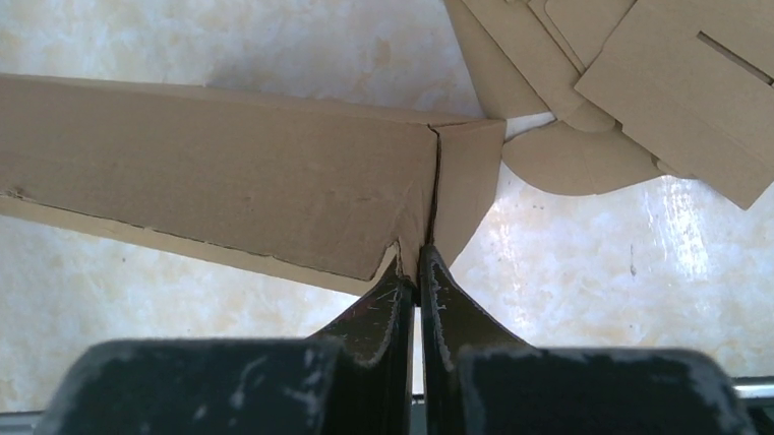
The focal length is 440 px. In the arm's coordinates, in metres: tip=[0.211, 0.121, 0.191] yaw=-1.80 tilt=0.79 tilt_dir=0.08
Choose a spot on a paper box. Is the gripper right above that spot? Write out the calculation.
Paper box: pixel (223, 171)
Where the gripper would land: (493, 194)
Offset right in the picture ≈ -0.069 m
Offset up in the picture ≈ 0.027 m
Picture right, in the arm's axes = (cos(yaw), sin(yaw)) = (cos(-1.80), sin(-1.80)) = (-0.227, -0.974)
Picture up, in the arm's axes = (-sin(yaw), cos(yaw)) = (0.974, -0.227)
Move = offset right × picture right + offset up × picture up = -0.069 × (-0.227, -0.974) + 0.027 × (0.974, -0.227) = (0.042, 0.061) m
New position = tip + move = (0.211, 0.121) + (0.042, 0.061) = (0.253, 0.182) m
Length of the move = √(0.042² + 0.061²) = 0.074 m
Lined up (within 0.02 m)? 0.074 ≥ 0.02, so no
